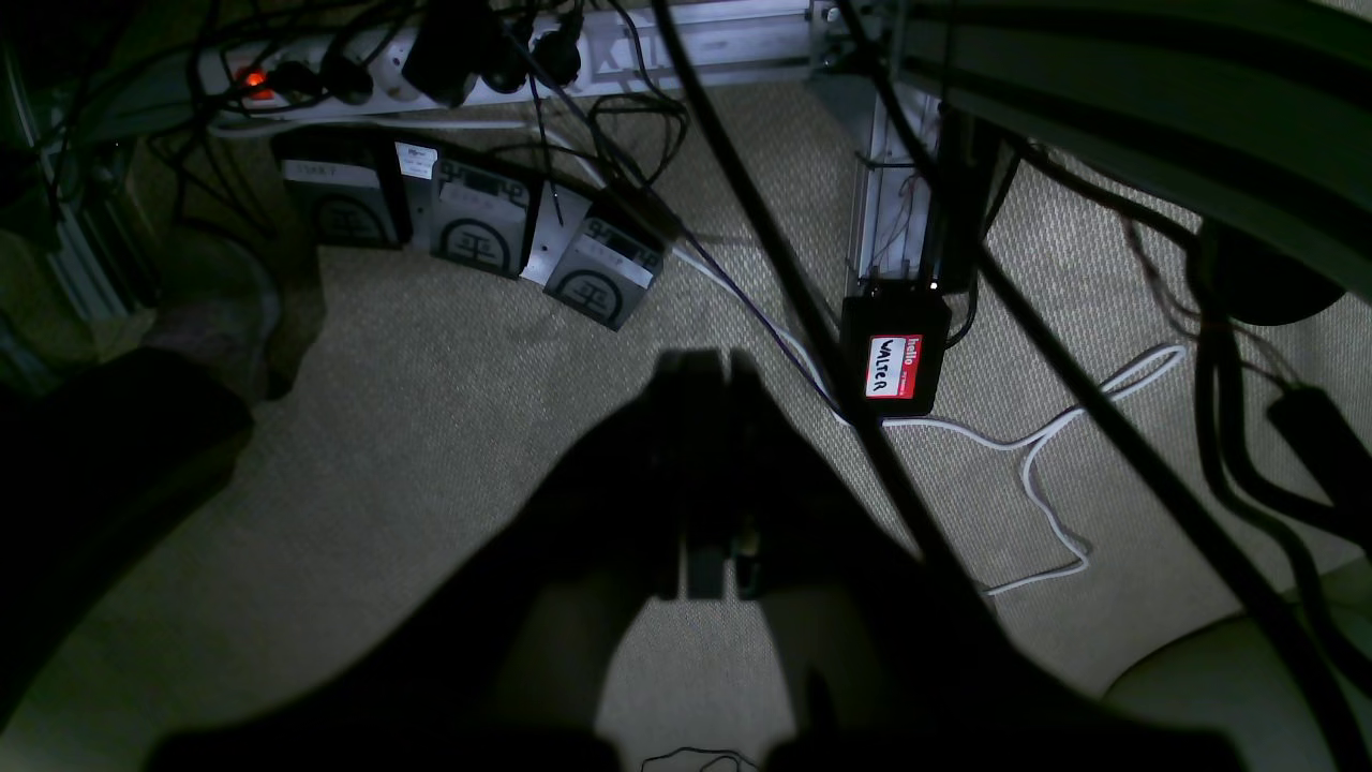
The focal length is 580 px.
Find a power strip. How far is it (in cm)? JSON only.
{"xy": [322, 64], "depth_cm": 42.4}
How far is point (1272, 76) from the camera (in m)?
0.15
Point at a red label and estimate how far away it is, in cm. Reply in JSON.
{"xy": [894, 359], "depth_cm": 58.2}
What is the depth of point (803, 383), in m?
0.67
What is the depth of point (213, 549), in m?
0.85
